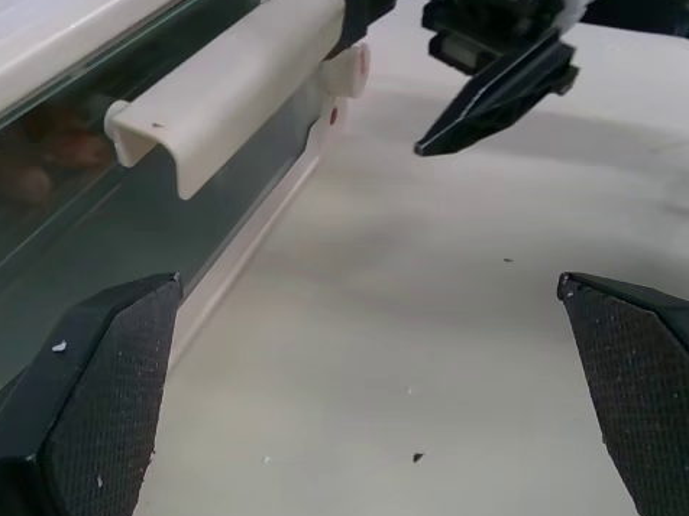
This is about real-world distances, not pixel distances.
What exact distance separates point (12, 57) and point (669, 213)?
39.7 centimetres

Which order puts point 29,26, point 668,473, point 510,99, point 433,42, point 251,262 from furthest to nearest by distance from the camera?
point 251,262
point 433,42
point 510,99
point 29,26
point 668,473

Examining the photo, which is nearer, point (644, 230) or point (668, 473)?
point (668, 473)

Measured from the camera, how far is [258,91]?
19.5cm

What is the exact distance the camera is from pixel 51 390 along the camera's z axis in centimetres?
6.4

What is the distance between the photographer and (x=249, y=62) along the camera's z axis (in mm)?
194

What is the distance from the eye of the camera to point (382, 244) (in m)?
0.353

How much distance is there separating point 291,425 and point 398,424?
0.164 feet

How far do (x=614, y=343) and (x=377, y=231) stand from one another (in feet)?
0.897

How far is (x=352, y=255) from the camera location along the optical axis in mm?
345

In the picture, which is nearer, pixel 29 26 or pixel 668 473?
pixel 668 473

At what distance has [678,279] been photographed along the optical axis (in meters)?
0.348

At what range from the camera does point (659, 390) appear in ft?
0.257

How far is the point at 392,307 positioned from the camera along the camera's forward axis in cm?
32.0

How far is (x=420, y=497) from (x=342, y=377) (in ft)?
0.220

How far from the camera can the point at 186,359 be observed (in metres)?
0.288

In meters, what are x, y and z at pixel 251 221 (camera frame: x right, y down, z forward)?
(-0.053, -0.021, 0.323)

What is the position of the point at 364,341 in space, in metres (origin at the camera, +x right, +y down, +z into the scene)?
(0.010, 0.044, 0.303)

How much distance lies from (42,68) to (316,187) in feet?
0.813

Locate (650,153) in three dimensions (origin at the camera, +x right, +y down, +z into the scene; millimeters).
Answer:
(234, -80, 442)

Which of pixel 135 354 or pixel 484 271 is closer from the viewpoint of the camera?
pixel 135 354

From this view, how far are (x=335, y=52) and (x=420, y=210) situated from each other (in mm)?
153

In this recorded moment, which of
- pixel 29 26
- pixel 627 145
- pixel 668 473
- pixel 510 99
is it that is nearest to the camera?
pixel 668 473
